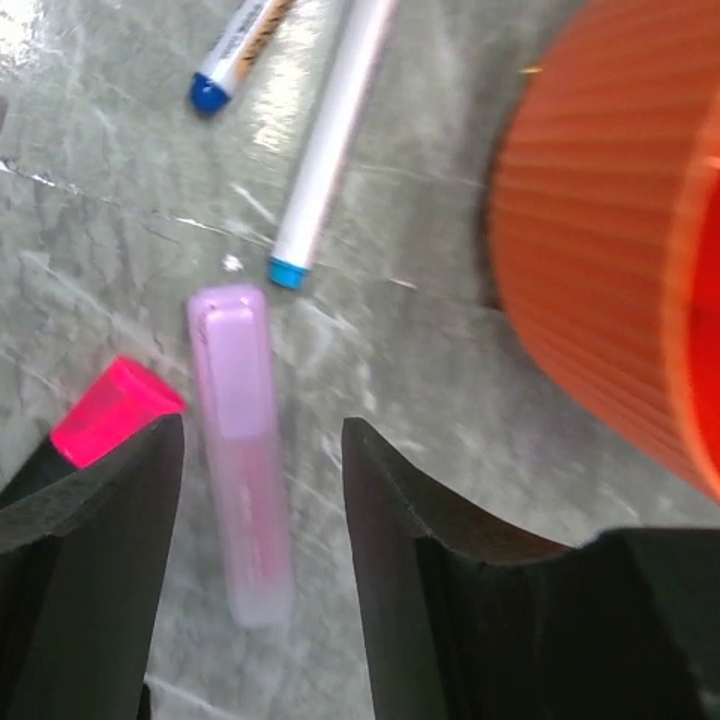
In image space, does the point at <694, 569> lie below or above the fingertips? In the shot, the point at <694, 569> is below the fingertips.
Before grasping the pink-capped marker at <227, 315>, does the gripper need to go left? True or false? true
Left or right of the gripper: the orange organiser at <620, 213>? Right, I think.
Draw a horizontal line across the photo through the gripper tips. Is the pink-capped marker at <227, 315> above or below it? The pink-capped marker at <227, 315> appears above the gripper tips in the photo.
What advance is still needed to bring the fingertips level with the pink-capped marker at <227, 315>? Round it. Roughly 4 centimeters ahead of the tips.
